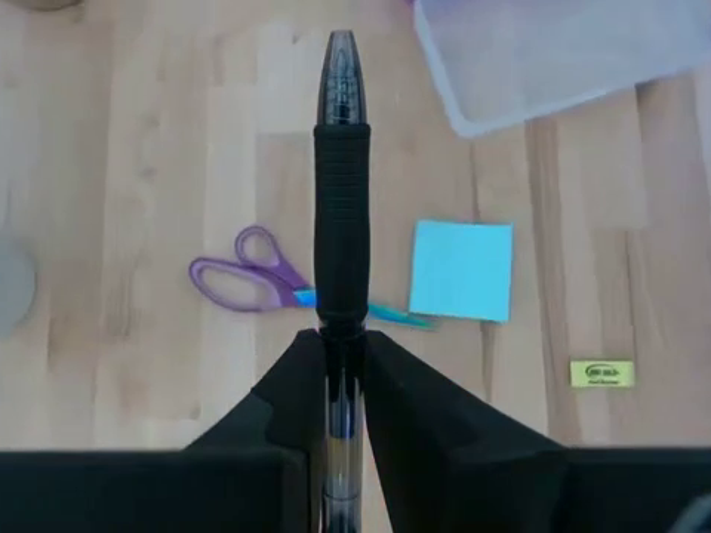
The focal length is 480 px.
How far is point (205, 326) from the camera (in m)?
0.413
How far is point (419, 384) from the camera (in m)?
0.079
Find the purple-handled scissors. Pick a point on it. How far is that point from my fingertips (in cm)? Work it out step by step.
Where the fingertips would meet: pixel (346, 354), depth ≈ 11.0 cm
Purple-handled scissors: pixel (270, 271), depth ≈ 40.9 cm
Ahead = object depth − fingertip depth = 40.9 − 11.0 = 29.9 cm
Right of the fingertips ≈ -3.7 cm
Down from the fingertips ≈ -1.8 cm
Straight-line distance = √(ahead² + right² + down²) = √(29.9² + (-3.7)² + (-1.8)²) = 30.2 cm
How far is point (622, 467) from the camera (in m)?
0.035
